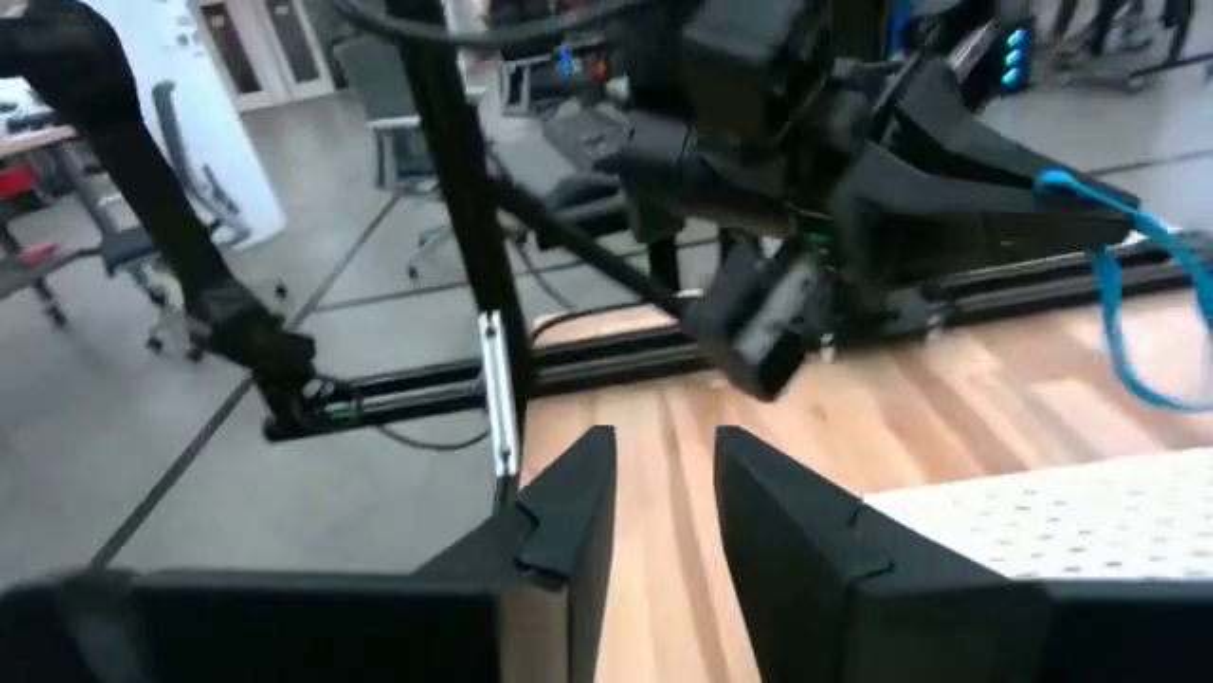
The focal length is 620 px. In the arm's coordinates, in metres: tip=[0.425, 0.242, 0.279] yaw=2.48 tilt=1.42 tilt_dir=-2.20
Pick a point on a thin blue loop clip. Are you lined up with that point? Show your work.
Thin blue loop clip: at (1054, 181)
Spot straight below the gripper: below the picture
Offset right in the picture ≈ 0.124 m
Offset up in the picture ≈ 0.094 m
Picture right, in the arm's axes = (cos(yaw), sin(yaw)) = (cos(2.48), sin(2.48)) = (-0.789, 0.614)
Picture up, in the arm's axes = (-sin(yaw), cos(yaw)) = (-0.614, -0.789)
Move = offset right × picture right + offset up × picture up = 0.124 × (-0.789, 0.614) + 0.094 × (-0.614, -0.789) = (-0.156, 0.002) m
Target = tip + move = (0.425, 0.242) + (-0.156, 0.002) = (0.269, 0.244) m
Distance to move = √((-0.156)² + 0.002²) = 0.156 m
Lined up (within 0.02 m)? 0.156 ≥ 0.02, so no
